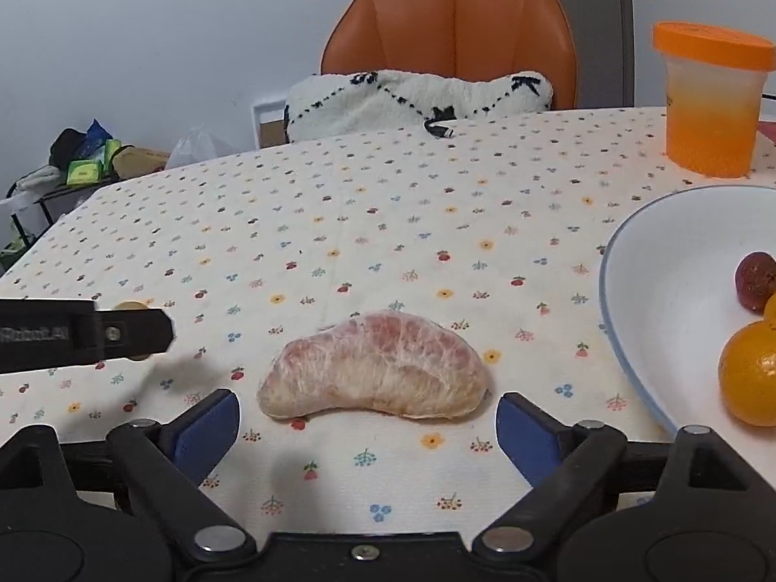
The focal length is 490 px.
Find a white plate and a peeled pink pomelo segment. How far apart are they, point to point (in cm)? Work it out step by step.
White plate: pixel (670, 263), depth ≈ 18.8 cm
Peeled pink pomelo segment: pixel (396, 363), depth ≈ 18.1 cm
Gap across the image ≈ 13.0 cm
Depth gap = 18.8 − 18.1 = 0.7 cm
Distance = √(gap across the image² + depth gap²) = √(13.0² + 0.7²) = 13.0 cm
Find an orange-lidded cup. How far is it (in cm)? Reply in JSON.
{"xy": [717, 69], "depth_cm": 24.3}
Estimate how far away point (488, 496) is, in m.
0.144
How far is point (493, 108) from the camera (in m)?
0.705
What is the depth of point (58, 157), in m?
1.562
